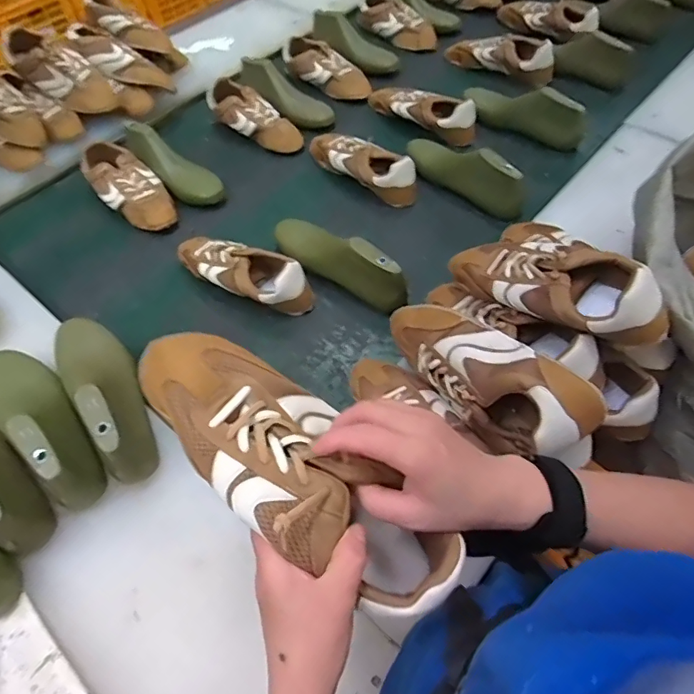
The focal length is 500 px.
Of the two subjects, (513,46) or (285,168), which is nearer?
(285,168)

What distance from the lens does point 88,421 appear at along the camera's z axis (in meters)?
0.58

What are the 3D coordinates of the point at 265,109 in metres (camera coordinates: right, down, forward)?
(-0.175, -0.507, 1.072)

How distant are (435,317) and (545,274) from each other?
5.28 inches

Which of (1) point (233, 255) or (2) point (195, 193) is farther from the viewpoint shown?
(2) point (195, 193)

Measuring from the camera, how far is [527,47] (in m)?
1.18

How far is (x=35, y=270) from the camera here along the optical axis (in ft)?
2.99

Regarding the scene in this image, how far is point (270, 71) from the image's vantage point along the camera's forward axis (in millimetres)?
1111

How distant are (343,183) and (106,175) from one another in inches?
18.08

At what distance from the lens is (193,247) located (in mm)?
860

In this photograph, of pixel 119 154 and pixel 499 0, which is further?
pixel 499 0

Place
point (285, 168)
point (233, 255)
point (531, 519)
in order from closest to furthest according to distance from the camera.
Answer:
point (531, 519)
point (233, 255)
point (285, 168)

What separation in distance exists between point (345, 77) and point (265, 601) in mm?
1186

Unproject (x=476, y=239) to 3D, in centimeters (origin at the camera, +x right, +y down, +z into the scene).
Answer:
(23.7, -19.7, 91.8)

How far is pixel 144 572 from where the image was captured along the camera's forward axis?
0.58 metres

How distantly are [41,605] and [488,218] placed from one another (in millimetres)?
891

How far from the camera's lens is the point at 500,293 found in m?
0.62

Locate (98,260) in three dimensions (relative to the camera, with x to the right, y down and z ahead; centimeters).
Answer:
(-45.4, -15.8, 91.4)

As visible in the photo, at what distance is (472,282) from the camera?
651 millimetres

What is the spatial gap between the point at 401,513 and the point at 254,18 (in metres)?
1.49

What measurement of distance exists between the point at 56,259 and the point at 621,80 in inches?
50.75

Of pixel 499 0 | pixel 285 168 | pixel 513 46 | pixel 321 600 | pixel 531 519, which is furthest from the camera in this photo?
pixel 499 0

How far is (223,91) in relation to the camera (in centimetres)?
109.0
